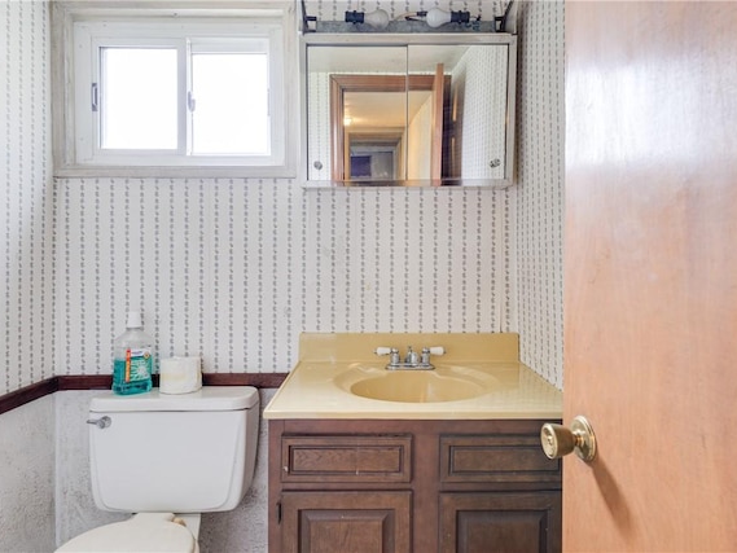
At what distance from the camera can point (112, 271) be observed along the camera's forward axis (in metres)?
1.51

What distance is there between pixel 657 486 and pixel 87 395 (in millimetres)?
1612

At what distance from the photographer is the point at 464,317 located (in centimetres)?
157

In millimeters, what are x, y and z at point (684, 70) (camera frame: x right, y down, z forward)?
(306, -200, 450)

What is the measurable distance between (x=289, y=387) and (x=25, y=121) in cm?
113

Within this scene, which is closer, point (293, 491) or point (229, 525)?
point (293, 491)

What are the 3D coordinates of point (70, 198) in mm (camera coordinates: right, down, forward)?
(-990, -258, 1494)

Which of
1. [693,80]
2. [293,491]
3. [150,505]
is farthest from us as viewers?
[150,505]

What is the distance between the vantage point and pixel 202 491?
1.30m

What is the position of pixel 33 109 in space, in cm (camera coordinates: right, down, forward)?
(-104, -52, 139)

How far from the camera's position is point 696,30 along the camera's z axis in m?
0.44

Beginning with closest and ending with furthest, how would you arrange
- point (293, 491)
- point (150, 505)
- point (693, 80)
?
1. point (693, 80)
2. point (293, 491)
3. point (150, 505)

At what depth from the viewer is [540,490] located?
1.07 metres

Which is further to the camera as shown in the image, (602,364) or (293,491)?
(293,491)

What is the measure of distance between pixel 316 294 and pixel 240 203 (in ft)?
1.31

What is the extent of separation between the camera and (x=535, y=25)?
1.35m

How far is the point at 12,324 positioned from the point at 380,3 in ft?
5.01

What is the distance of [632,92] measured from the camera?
53 centimetres

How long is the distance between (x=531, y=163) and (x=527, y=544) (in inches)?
40.3

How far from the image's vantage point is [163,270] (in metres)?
1.52

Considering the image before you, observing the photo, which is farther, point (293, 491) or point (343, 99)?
point (343, 99)

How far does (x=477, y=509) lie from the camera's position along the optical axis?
106cm

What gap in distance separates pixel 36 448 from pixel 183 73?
51.7 inches
